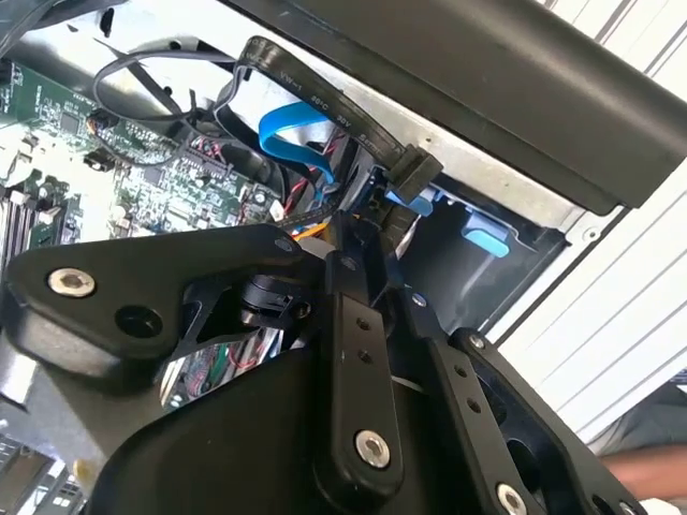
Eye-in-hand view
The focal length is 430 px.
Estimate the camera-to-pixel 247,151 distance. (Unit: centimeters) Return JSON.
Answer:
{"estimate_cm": 28.8}
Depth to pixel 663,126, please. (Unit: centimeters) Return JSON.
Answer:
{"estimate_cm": 11.9}
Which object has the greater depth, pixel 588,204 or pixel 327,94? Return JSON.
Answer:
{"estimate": "pixel 588,204"}
